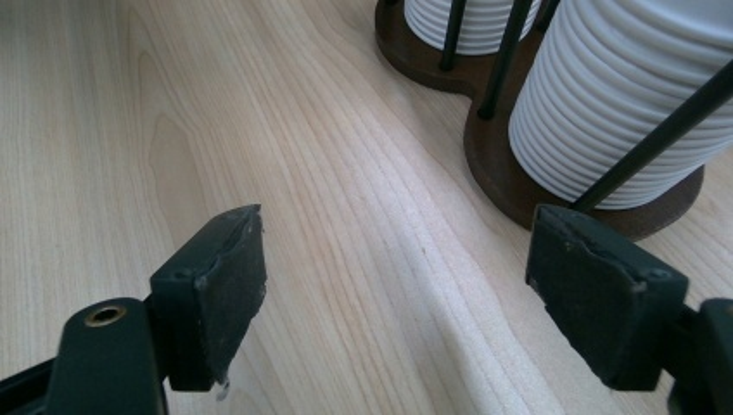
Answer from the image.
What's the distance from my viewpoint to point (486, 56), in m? 0.206 m
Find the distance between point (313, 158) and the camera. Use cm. 19.7 cm
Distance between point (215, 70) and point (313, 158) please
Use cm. 9.5 cm
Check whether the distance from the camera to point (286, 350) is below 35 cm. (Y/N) Y
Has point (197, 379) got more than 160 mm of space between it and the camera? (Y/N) N
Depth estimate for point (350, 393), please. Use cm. 14.6 cm
